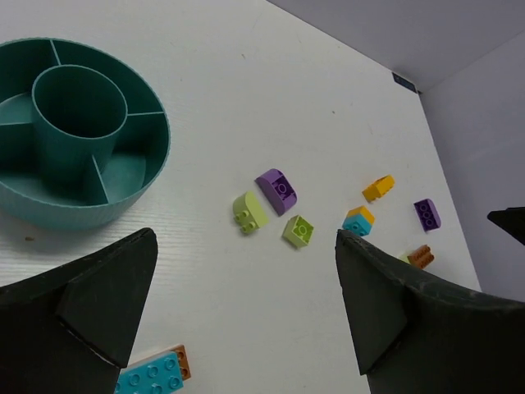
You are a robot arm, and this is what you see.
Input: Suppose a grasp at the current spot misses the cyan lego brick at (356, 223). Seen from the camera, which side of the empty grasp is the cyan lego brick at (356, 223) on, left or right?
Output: right
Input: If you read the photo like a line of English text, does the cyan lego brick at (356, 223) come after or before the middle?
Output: after
